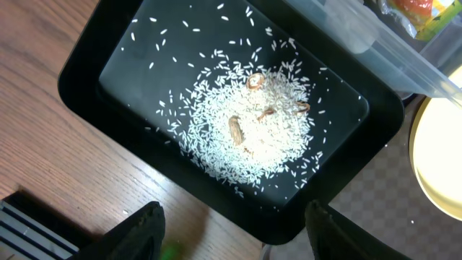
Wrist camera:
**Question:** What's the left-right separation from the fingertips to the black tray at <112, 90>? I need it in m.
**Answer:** 0.127 m to the left

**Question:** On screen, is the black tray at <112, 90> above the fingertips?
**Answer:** yes

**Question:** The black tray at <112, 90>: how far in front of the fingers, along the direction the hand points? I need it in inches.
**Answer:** approximately 6.7 in

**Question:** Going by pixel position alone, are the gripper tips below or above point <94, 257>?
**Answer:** above

